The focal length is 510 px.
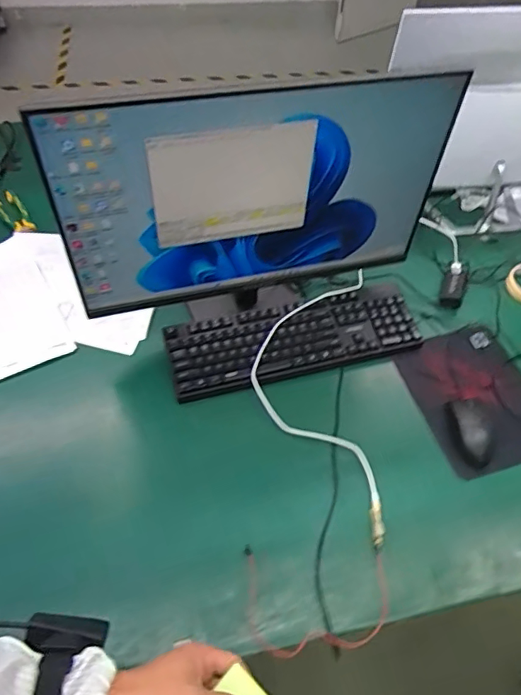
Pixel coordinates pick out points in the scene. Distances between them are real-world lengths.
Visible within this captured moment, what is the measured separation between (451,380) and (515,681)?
914mm

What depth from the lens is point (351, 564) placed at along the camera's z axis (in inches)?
26.34

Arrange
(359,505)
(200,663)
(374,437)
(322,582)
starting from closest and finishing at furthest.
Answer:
(200,663)
(322,582)
(359,505)
(374,437)

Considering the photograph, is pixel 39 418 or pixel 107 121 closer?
pixel 107 121

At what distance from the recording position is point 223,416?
80.5 centimetres

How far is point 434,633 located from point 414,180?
1.085 metres

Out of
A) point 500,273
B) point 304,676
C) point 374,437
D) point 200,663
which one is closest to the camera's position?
point 200,663

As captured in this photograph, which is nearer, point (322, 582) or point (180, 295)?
point (322, 582)

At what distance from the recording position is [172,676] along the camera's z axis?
0.426m

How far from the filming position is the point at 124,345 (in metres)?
0.903

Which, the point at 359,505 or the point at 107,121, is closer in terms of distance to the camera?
the point at 107,121

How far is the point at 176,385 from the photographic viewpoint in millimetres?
816

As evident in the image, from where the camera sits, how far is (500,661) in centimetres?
123.8

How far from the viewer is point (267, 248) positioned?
2.568 ft

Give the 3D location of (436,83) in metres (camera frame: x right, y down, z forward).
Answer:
(0.222, -0.334, 0.639)

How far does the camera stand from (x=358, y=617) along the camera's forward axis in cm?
63.2

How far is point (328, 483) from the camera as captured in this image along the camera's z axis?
74.8 cm

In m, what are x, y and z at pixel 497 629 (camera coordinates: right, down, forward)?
(0.583, 0.693, 1.241)

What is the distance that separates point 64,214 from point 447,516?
26.45 inches

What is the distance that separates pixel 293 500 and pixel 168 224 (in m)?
0.428

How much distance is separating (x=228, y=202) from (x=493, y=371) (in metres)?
0.556

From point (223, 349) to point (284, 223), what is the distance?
0.760 ft

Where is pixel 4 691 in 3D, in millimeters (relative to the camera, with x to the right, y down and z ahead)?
(-194, 260, 383)
